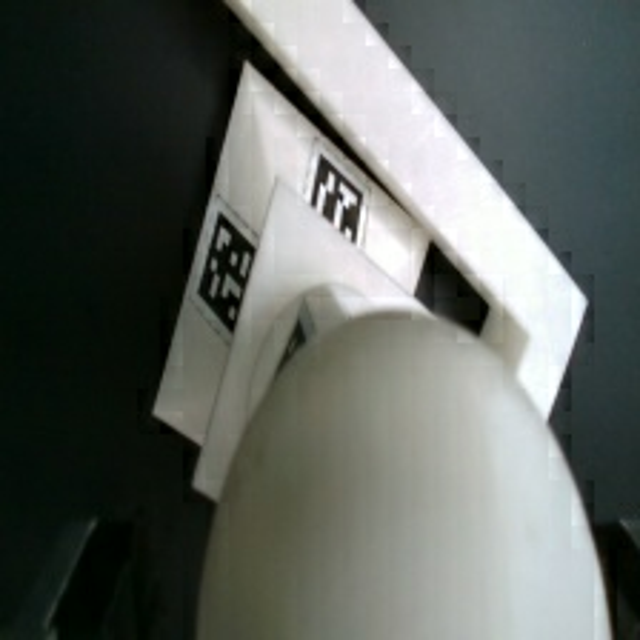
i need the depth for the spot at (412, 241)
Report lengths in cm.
It's roughly 18.2 centimetres from the lens.
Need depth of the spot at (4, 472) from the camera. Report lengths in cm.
The depth is 18.0 centimetres.
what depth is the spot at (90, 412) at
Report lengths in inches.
The depth is 7.2 inches.
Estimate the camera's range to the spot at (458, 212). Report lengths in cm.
It's roughly 16.9 centimetres from the lens.
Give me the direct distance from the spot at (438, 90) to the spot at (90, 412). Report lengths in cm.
Roughly 16.3 centimetres.
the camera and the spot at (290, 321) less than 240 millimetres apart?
yes
